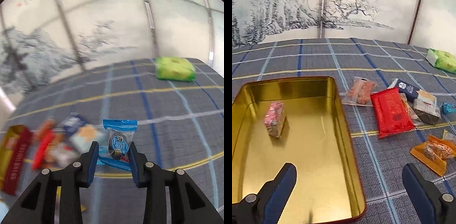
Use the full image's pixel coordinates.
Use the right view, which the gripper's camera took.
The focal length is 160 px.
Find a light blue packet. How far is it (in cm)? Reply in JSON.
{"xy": [449, 108], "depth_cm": 30.4}
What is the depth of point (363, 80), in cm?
35.9
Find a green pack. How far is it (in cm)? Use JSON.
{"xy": [444, 62], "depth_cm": 50.9}
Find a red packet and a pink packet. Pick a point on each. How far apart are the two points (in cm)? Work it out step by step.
Red packet: pixel (391, 112), depth ≈ 27.5 cm
Pink packet: pixel (275, 122), depth ≈ 21.6 cm
Gap across the image ≈ 18.3 cm
Depth gap = 27.5 − 21.6 = 5.9 cm
Total distance = √(gap across the image² + depth gap²) = √(18.3² + 5.9²) = 19.2 cm
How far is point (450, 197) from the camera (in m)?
0.07
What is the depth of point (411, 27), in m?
0.73
